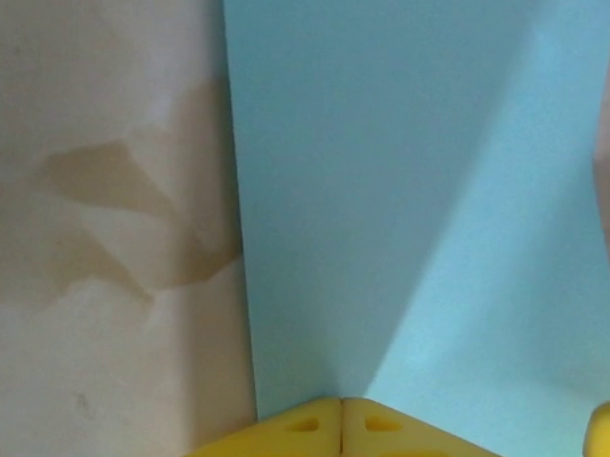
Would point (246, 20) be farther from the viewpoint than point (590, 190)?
Nope.
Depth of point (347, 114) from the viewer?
7.8 cm.
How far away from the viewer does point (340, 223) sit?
8.2 cm.
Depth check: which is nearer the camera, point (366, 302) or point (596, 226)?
Point (366, 302).
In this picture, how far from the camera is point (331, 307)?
8.5 cm.
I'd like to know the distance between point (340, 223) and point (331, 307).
1.4 cm.
